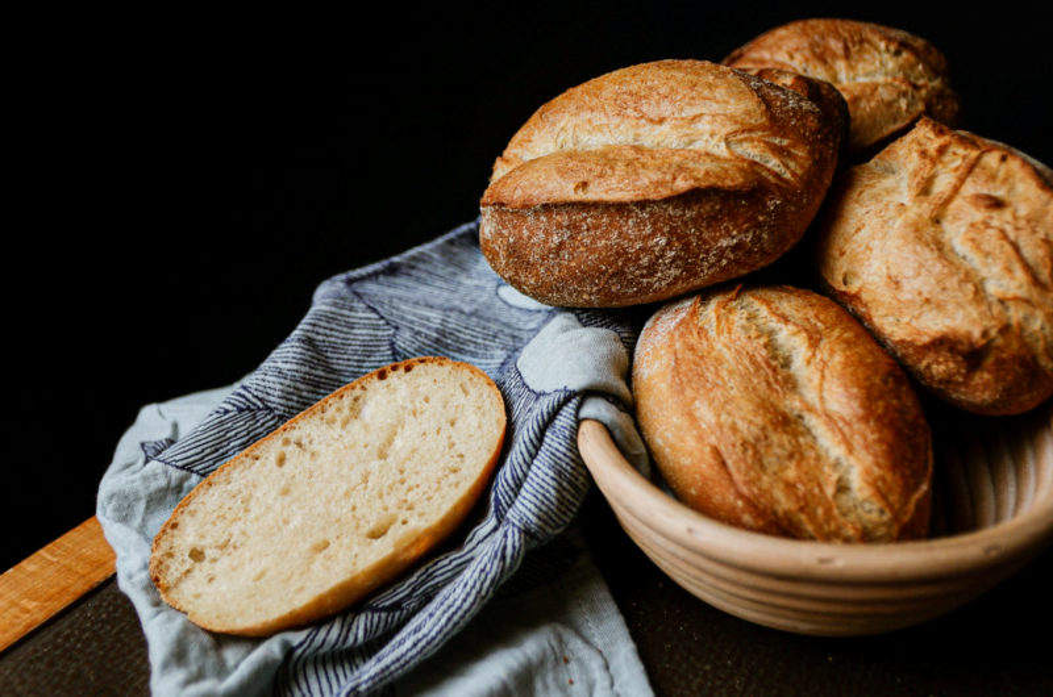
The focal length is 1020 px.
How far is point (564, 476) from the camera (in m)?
0.328
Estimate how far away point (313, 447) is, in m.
0.369
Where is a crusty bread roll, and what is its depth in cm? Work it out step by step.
Pixel: (656, 184)
Endpoints: (482, 234), (837, 132)
Apparent size = √((837 - 482)² + (234 - 132)²) = 369 px
Physical size ≈ 12.5 cm
Depth = focal length · physical size / apparent size = 1020 · 12.5 / 369 = 34.6 cm
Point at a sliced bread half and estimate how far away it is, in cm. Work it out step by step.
Pixel: (332, 499)
Endpoints: (169, 604), (498, 393)
Apparent size = √((498 - 169)² + (604 - 393)²) = 391 px
Physical size ≈ 13.4 cm
Depth = focal length · physical size / apparent size = 1020 · 13.4 / 391 = 35.0 cm
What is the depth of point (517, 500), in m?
0.328
